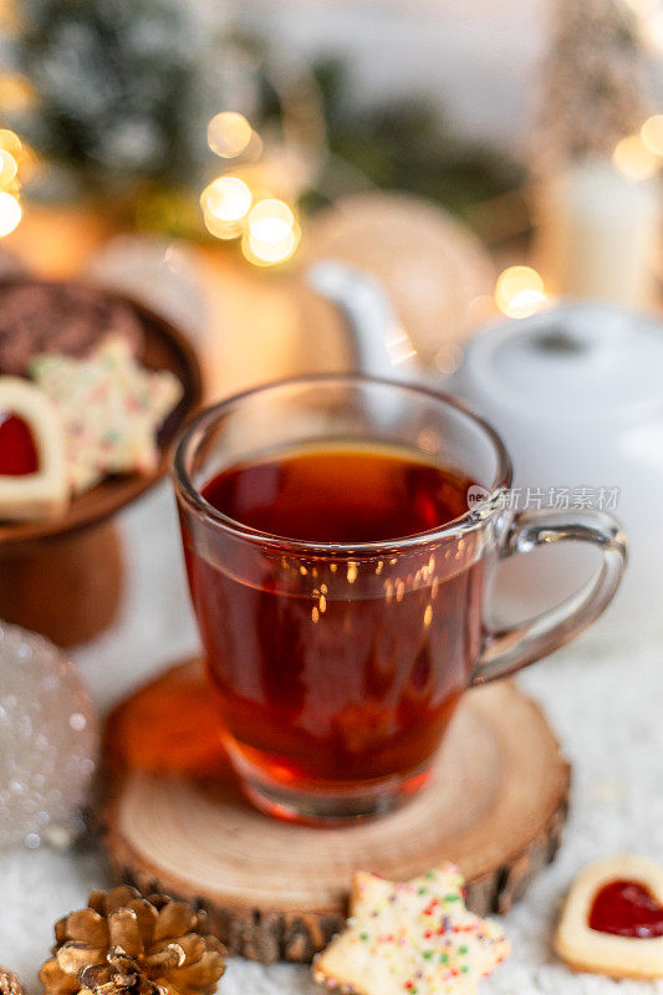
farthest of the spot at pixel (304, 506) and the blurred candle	the blurred candle
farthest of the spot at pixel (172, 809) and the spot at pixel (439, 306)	the spot at pixel (439, 306)
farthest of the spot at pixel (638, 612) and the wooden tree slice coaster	the spot at pixel (638, 612)
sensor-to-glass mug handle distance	446 millimeters
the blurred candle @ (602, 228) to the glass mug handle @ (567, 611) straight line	303 millimeters
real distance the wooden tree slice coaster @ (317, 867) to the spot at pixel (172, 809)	43 millimeters
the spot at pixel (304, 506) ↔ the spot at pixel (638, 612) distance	122 millimeters
